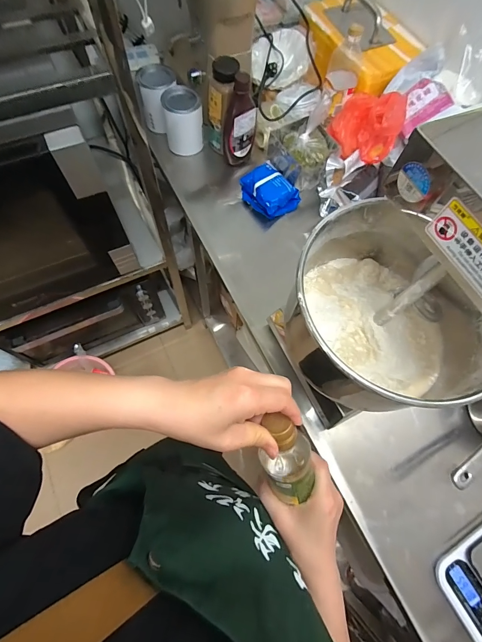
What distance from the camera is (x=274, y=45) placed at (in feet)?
2.881

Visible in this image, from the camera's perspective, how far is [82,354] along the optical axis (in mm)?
1230

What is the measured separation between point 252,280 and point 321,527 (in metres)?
0.517

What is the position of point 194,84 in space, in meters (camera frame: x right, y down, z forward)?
(-0.125, -0.641, 0.865)

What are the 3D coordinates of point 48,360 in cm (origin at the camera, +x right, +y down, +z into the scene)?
(-84.5, 17.2, 140.2)

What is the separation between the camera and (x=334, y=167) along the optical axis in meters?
0.765

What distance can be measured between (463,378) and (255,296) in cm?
42.0

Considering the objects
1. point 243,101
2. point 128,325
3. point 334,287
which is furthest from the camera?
point 128,325

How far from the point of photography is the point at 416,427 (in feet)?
2.152

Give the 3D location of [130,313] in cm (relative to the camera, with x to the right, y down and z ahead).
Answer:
(-42.3, -2.9, 122.6)

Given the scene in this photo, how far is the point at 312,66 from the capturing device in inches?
34.08

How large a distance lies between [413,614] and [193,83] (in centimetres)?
123.7

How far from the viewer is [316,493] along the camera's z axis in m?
0.358

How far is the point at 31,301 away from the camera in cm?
88.1

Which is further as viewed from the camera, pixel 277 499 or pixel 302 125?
pixel 302 125

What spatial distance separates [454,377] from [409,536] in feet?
1.028

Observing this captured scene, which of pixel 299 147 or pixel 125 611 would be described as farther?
pixel 299 147

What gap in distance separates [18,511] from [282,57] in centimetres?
110.2

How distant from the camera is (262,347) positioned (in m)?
0.702

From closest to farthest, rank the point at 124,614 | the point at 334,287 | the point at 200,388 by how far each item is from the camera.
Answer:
the point at 124,614, the point at 200,388, the point at 334,287

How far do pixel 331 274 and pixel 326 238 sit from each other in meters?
0.120

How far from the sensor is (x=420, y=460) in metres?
0.637

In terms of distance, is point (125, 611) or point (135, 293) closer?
point (125, 611)
